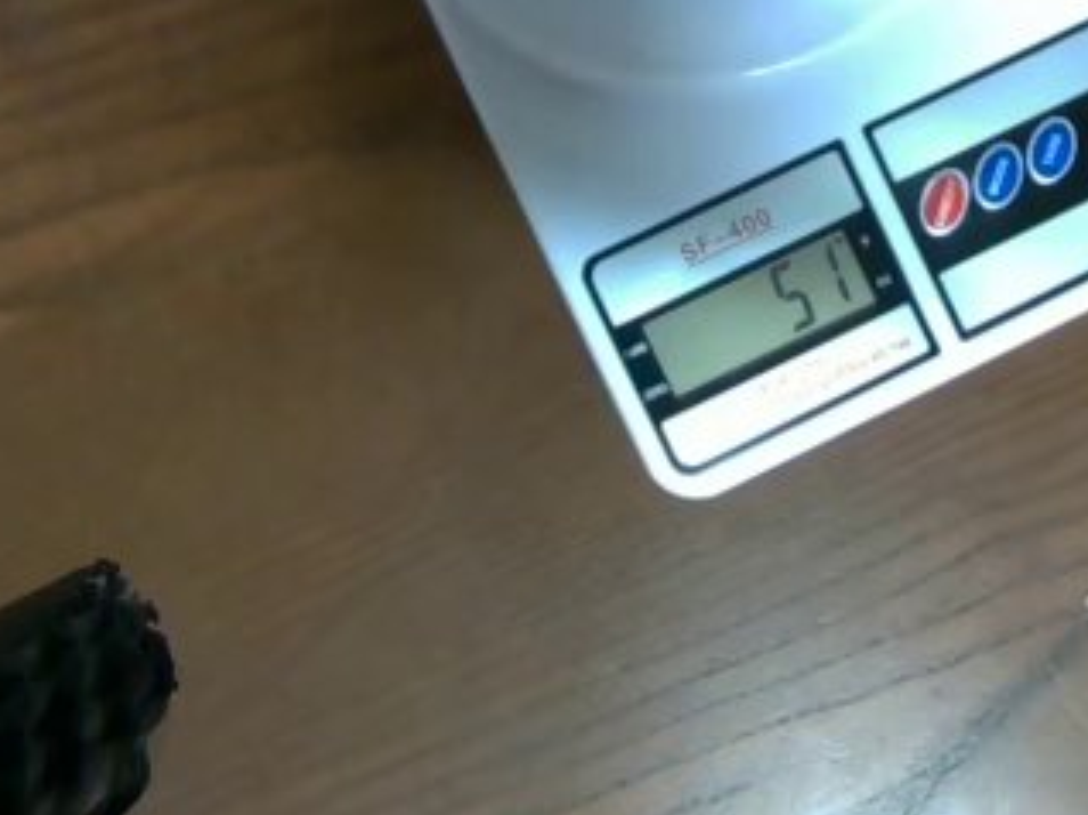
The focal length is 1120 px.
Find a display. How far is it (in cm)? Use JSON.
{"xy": [805, 289], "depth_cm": 25.9}
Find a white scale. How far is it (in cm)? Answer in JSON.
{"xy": [853, 155], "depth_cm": 26.0}
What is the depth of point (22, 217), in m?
0.28
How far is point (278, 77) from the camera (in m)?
0.28
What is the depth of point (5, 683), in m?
0.08
